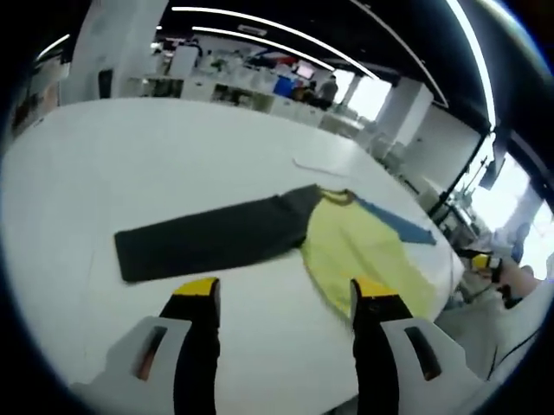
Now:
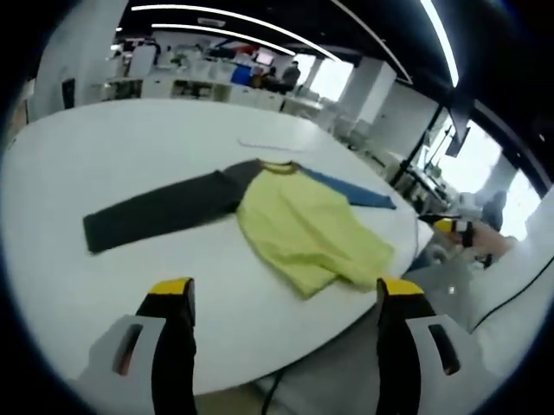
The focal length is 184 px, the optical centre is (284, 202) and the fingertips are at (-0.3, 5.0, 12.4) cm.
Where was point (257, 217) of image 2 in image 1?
[321, 254]
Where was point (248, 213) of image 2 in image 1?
[312, 250]
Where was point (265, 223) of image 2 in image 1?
[329, 261]
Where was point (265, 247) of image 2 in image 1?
[331, 291]
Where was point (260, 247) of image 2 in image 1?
[327, 291]
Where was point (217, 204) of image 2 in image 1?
[281, 237]
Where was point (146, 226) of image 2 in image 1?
[194, 256]
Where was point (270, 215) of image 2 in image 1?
[332, 252]
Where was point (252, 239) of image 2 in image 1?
[319, 281]
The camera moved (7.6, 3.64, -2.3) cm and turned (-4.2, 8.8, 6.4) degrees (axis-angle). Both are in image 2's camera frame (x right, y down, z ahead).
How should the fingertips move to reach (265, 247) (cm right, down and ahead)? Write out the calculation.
In image 1: (331, 291)
Lens distortion: too large to triangulate
Depth: about 29.5 cm
Right of the camera: about -3.2 cm
Down from the camera: about 7.4 cm
From the fingertips = (right, down, depth) - fingertips = (-3.2, 7.4, 29.5) - (-0.3, 5.0, 12.4) = (-2.9, 2.4, 17.1) cm
Is that point where the fingertips would close? no
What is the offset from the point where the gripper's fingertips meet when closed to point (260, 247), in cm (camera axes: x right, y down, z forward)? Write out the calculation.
In image 1: (327, 291)
Lens distortion: too large to triangulate
Depth: about 29.2 cm
Right of the camera: about -3.9 cm
Down from the camera: about 7.4 cm
From the fingertips = (right, down, depth) - fingertips = (-3.9, 7.4, 29.2) - (-0.3, 5.0, 12.4) = (-3.6, 2.4, 16.8) cm
Is that point where the fingertips would close? no
